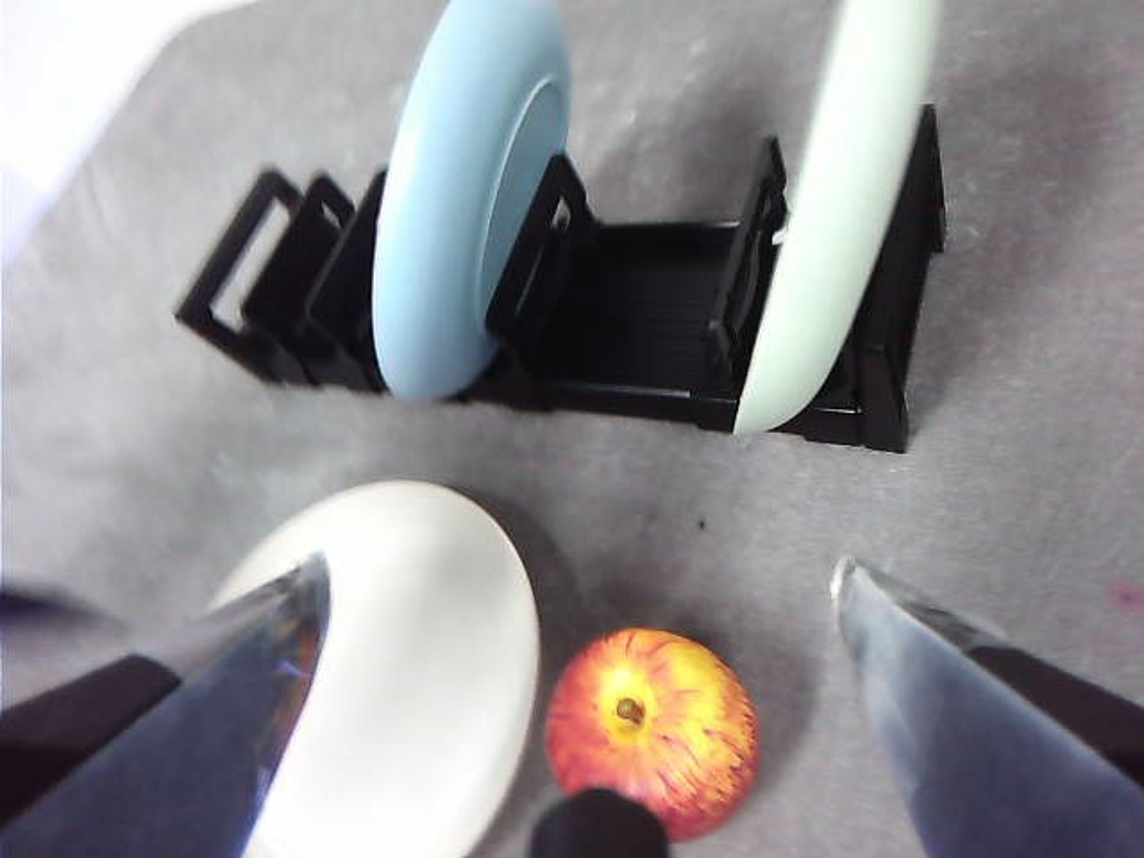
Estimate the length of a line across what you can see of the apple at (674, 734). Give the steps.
True size ≈ 7.3 cm
Edge pixels: (558, 684), (755, 770)
Size in the image = √((755 - 558)² + (770 - 684)²) = 215 px
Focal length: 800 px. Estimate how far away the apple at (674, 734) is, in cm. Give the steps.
Distance = focal length · true size / size in the image = 800 · 7.3 / 215 = 27.2 cm
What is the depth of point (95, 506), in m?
0.543
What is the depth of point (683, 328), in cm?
41.3
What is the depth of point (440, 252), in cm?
29.5
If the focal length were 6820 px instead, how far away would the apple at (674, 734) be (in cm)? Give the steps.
Distance = focal length · true size / size in the image = 6820 · 7.3 / 215 = 231.6 cm
